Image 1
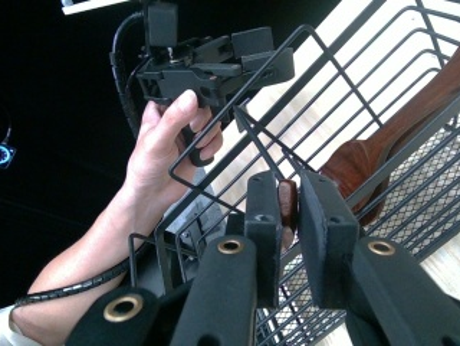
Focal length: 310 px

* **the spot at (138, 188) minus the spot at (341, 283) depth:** 8.9 inches
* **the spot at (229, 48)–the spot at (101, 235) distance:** 9.1 inches
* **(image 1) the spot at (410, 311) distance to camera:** 1.9 inches
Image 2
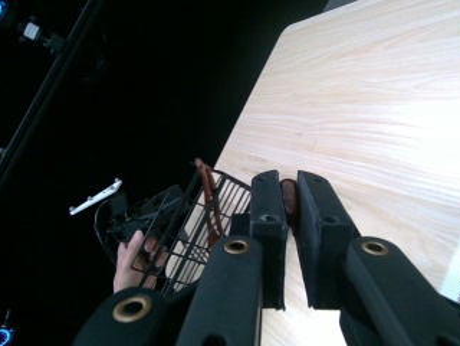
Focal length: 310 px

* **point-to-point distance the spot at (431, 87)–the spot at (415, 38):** 3.6 inches
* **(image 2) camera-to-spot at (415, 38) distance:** 15.1 inches
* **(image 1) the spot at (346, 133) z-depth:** 11.6 inches
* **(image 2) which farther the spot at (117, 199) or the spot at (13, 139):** the spot at (13, 139)
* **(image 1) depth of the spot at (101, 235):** 13.2 inches
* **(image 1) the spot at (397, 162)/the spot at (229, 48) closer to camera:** the spot at (397, 162)
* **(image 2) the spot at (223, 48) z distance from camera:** 49.4 inches
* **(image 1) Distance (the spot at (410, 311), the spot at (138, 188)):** 10.9 inches
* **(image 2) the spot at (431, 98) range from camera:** 12.9 inches
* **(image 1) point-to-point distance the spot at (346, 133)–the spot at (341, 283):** 9.6 inches
